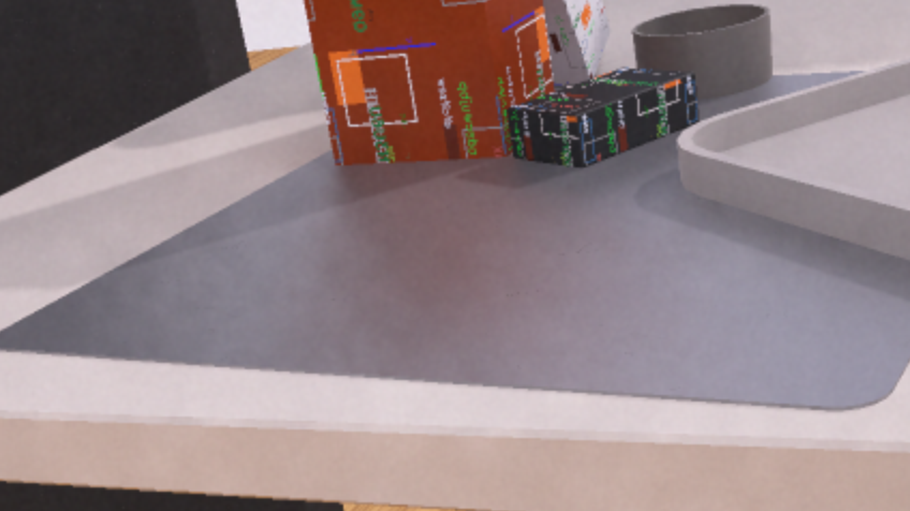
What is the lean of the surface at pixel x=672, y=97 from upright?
0°.
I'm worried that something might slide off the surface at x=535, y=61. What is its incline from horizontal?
90°.
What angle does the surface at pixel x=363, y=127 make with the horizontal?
90°.
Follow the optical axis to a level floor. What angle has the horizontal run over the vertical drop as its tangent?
72°.
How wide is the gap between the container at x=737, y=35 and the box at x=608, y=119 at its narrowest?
27 mm.
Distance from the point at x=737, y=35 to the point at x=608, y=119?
111 mm.
